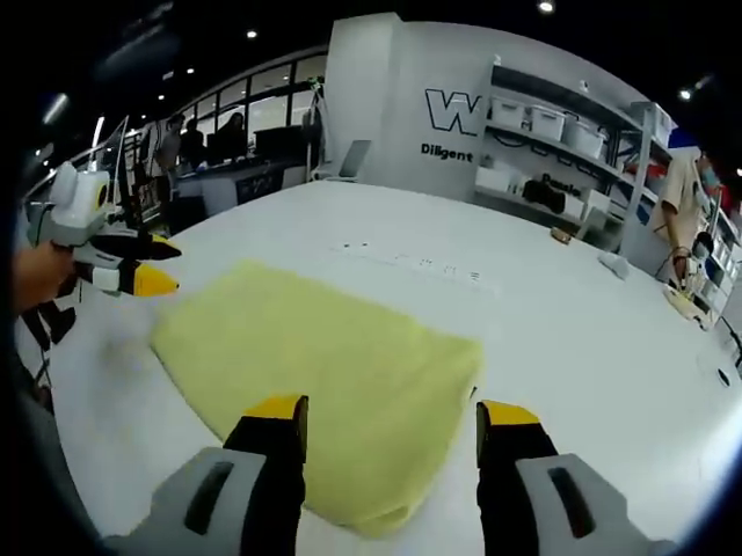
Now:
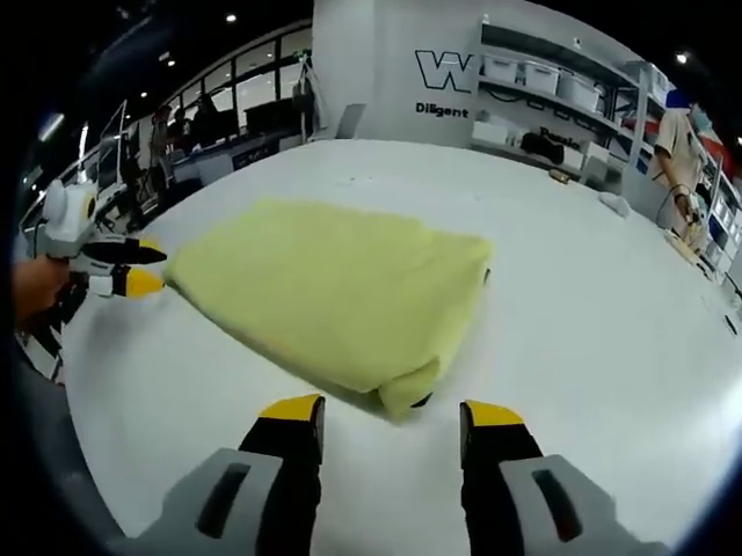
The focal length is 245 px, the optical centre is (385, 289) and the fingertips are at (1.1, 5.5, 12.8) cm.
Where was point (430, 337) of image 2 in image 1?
[405, 477]
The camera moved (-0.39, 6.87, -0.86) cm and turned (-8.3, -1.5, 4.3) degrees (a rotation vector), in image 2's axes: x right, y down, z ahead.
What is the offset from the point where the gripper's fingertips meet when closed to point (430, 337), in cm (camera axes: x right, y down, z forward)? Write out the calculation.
Match in image 1: (405, 477)
Lens distortion: too large to triangulate
Estimated depth ≈ 13.6 cm
Right of the camera = (x - centre x) · depth / focal length = (430 - 385) · 13.6 / 245 = 2.5 cm
Down from the camera = (y - centre y) · depth / focal length = (337 - 289) · 13.6 / 245 = 2.7 cm
Offset = (right, down, depth) - fingertips = (2.5, 2.7, 13.6) - (1.1, 5.5, 12.8) = (1.4, -2.8, 0.8) cm
Between the fingers? no
